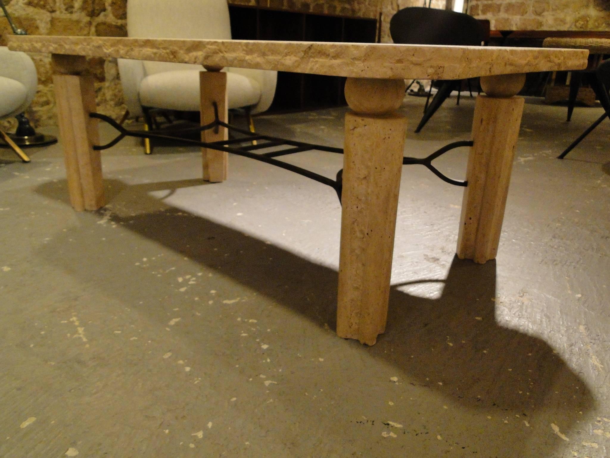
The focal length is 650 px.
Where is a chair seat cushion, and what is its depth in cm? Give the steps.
Position in the image: (189, 90)
Endpoints: (140, 90), (259, 90)
Apparent span = 259 − 140 = 119 px
Real span ≈ 45.4 cm
Distance = focal length × real span / apparent span = 650 × 45.4 / 119 = 248.0 cm
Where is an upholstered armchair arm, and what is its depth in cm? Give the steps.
Position in the image: (132, 83)
Endpoints: (129, 59), (135, 115)
Apparent span = √((135 − 129)² + (115 − 59)²) = 56 px
Real span ≈ 21.1 cm
Distance = focal length × real span / apparent span = 650 × 21.1 / 56 = 244.9 cm
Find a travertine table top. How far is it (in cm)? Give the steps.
Position in the image: (318, 57)
Endpoints: (11, 44), (583, 65)
Apparent span = √((583 − 11)² + (65 − 44)²) = 572 px
Real span ≈ 103.6 cm
Distance = focal length × real span / apparent span = 650 × 103.6 / 572 = 117.7 cm
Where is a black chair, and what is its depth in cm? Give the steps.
Position in the image: (436, 35)
Endpoints: (431, 9), (441, 104)
Apparent span = √((441 − 431)² + (104 − 9)²) = 96 px
Real span ≈ 42.4 cm
Distance = focal length × real span / apparent span = 650 × 42.4 / 96 = 287.1 cm
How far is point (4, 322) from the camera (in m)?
1.311
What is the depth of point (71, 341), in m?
1.265
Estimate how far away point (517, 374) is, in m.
1.220
